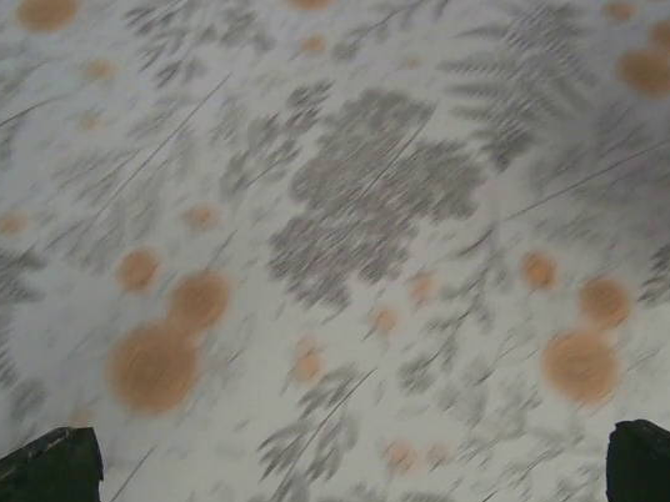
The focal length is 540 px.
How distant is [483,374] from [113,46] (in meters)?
0.309

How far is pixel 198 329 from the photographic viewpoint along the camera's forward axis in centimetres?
28.3

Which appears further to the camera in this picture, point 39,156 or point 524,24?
point 524,24

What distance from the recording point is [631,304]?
295mm

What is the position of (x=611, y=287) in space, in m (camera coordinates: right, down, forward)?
(0.154, 0.021, 0.299)

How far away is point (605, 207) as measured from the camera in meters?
0.320

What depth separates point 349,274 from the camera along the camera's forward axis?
0.298 m

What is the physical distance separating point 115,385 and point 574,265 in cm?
25.4

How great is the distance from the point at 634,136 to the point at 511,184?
92mm

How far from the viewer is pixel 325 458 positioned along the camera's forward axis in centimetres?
25.9

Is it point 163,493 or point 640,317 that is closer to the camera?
point 163,493

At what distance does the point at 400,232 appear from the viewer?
309 millimetres

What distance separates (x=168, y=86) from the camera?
0.347 m

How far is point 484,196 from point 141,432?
0.742ft

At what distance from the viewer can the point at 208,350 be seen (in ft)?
0.913

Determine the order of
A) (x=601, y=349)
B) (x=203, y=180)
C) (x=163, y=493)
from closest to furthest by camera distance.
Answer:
(x=163, y=493) < (x=601, y=349) < (x=203, y=180)

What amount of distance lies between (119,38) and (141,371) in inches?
8.92

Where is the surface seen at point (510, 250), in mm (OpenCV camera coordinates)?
(100, 0, 307)

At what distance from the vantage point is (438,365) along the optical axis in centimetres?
27.9

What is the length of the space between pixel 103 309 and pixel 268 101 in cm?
16.0

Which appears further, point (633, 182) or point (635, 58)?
point (635, 58)

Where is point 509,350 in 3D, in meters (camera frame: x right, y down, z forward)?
(0.092, 0.052, 0.283)

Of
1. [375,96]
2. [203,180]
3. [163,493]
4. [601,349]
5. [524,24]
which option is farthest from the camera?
[524,24]
